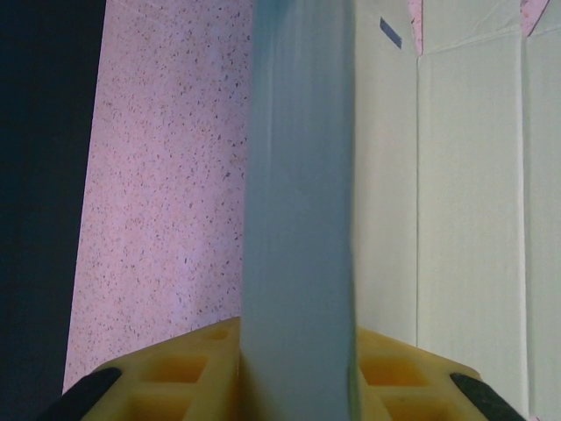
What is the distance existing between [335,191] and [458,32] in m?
0.129

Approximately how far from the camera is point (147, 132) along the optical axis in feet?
0.947

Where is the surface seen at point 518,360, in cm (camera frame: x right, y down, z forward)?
(9.3, 5.9, 13.1)

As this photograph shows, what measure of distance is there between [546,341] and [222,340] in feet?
0.415

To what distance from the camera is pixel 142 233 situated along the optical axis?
11.15 inches

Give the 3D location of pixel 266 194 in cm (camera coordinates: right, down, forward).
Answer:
(-0.3, -0.3, 7.0)

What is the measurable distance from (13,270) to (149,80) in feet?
0.724

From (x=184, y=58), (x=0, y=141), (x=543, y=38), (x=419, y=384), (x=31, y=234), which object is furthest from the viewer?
(x=31, y=234)

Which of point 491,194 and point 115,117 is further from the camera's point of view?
point 115,117

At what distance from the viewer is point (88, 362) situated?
0.328 meters

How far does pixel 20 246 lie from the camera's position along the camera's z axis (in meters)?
0.321

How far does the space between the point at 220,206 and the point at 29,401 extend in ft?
1.010

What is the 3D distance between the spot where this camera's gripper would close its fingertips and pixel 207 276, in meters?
0.147

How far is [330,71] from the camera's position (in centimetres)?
6.7

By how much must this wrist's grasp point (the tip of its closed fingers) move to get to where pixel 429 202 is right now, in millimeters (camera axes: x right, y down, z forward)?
(65, -38, 59)

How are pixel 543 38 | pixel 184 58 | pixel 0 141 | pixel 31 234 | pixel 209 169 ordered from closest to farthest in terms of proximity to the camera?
pixel 543 38, pixel 209 169, pixel 184 58, pixel 0 141, pixel 31 234

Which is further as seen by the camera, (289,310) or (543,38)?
(543,38)

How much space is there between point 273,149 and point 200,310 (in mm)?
188

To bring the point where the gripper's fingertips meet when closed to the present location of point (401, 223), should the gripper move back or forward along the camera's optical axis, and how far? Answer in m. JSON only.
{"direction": "forward", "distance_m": 0.058}

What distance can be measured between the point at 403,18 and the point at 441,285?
120mm

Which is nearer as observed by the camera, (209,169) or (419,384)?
(419,384)

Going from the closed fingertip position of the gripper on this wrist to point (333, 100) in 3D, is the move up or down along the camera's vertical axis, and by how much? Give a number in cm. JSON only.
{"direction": "up", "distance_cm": 5.5}

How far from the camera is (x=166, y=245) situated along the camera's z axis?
262mm

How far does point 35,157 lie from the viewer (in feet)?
1.063

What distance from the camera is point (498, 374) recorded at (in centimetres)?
13.4

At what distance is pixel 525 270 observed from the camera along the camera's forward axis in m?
0.132

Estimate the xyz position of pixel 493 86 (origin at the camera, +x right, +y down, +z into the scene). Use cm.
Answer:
(8.8, -5.1, 14.0)
